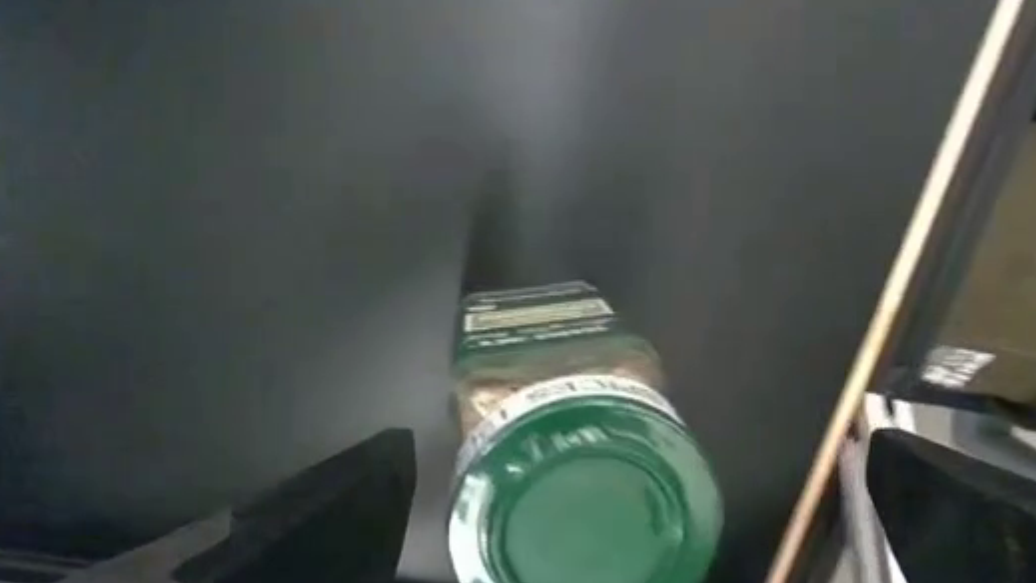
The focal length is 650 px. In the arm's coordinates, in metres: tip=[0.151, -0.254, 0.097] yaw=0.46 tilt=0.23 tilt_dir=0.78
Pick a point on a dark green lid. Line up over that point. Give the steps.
Dark green lid: at (587, 506)
Spot straight below the gripper: (630, 431)
Gap right in the picture ≈ -0.008 m
Gap up in the picture ≈ -0.014 m
Picture right, in the arm's axes = (cos(yaw), sin(yaw)) = (cos(0.46), sin(0.46)) = (0.896, 0.444)
Picture up, in the arm's axes = (-sin(yaw), cos(yaw)) = (-0.444, 0.896)
Move = gap right × picture right + gap up × picture up = -0.008 × (0.896, 0.444) + (-0.014) × (-0.444, 0.896) = (-0.001, -0.016) m
Goal = tip + move = (0.151, -0.254) + (-0.001, -0.016) = (0.150, -0.270) m
Length of the move = √((-0.001)² + (-0.016)²) = 0.016 m
Lined up to begin with (within 0.02 m)? 0.016 < 0.02, so yes
